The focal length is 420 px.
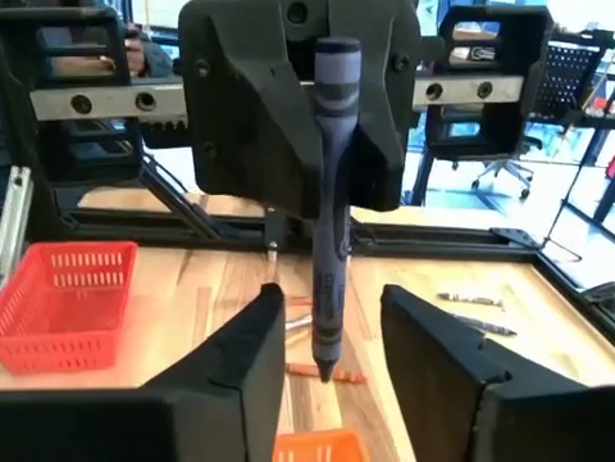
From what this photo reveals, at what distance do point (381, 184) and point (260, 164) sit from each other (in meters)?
0.040

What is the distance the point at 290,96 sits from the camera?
0.099 m

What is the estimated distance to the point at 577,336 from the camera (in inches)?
20.48

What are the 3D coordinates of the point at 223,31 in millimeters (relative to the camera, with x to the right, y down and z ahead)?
(-23, -55, 114)

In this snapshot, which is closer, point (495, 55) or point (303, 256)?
point (495, 55)

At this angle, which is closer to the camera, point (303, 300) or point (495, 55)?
point (495, 55)

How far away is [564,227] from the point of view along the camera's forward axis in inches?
114.12

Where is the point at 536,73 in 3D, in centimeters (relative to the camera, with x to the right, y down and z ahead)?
(8.5, -5.9, 15.5)

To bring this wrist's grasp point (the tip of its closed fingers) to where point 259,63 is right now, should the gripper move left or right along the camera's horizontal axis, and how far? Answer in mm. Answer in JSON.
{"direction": "left", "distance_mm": 22}

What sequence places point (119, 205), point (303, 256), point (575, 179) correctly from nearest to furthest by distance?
point (303, 256)
point (119, 205)
point (575, 179)

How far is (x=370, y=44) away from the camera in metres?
0.121

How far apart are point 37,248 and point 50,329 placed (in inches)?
3.70

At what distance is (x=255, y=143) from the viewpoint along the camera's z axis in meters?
0.115

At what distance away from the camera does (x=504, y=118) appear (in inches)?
6.68

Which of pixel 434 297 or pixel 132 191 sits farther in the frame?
pixel 132 191

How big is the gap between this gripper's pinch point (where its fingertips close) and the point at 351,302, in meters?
0.428

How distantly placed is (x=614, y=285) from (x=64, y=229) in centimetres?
75.7

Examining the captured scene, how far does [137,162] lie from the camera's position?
0.153 metres

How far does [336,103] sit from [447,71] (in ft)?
0.294

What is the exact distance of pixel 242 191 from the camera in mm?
133

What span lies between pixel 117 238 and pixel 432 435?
0.576 metres

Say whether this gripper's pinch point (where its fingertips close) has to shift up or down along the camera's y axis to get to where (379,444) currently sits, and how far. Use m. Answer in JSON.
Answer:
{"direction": "down", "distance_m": 0.167}

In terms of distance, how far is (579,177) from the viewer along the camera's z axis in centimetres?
356.7

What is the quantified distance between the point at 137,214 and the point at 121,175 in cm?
50.0

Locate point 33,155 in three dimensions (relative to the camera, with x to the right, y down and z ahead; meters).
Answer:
(-0.089, -0.024, 0.133)

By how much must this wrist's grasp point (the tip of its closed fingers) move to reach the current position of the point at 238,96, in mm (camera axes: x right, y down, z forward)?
(-28, -56, 7)

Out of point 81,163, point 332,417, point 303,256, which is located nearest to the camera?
point 81,163
